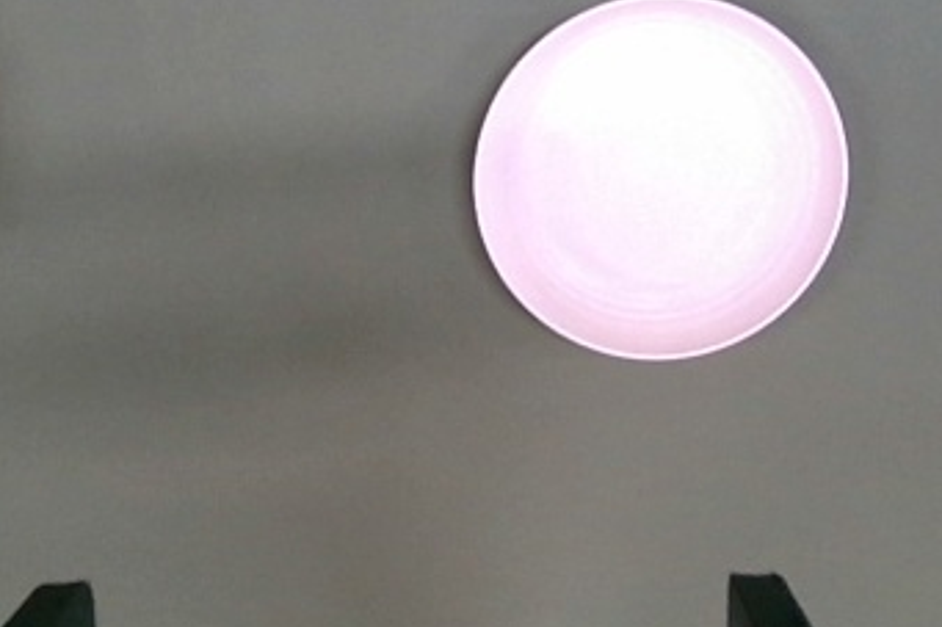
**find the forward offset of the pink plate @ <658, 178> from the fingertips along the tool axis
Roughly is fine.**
Around 43 centimetres forward.

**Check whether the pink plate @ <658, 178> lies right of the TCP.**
Yes.

